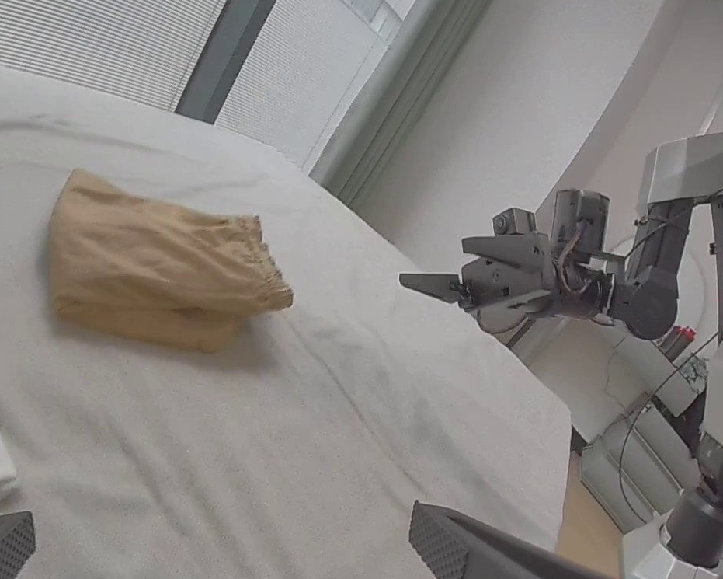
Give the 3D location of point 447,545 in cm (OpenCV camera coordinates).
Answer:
(2.1, 5.2, 7.7)

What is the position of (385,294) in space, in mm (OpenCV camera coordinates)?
(48, 9, 829)

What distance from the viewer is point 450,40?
1.864 m

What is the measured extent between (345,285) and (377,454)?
14.40 inches

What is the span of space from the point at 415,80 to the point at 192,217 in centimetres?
180.9

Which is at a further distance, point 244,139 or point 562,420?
point 244,139

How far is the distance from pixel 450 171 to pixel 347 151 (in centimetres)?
53.9

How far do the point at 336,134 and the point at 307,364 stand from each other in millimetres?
1635

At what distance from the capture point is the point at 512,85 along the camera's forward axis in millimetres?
1919

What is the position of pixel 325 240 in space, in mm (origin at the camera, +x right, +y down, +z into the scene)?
(-74, -106, 881)

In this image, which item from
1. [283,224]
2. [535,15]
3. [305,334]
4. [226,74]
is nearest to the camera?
[305,334]

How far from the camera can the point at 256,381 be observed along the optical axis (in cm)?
36.2

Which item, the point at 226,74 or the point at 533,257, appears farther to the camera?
the point at 226,74

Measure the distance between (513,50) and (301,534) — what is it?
2272mm

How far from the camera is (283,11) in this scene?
1297mm

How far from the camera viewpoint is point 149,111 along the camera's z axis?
1003 millimetres

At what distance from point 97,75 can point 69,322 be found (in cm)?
116.3

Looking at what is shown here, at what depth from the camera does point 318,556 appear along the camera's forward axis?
0.830ft

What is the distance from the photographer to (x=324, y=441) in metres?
0.359

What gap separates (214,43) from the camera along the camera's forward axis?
4.092 ft

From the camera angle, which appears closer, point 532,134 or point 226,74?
point 226,74

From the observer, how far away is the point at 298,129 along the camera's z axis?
5.661 ft

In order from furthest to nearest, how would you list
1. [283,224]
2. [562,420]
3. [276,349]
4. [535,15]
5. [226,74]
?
1. [535,15]
2. [226,74]
3. [562,420]
4. [283,224]
5. [276,349]
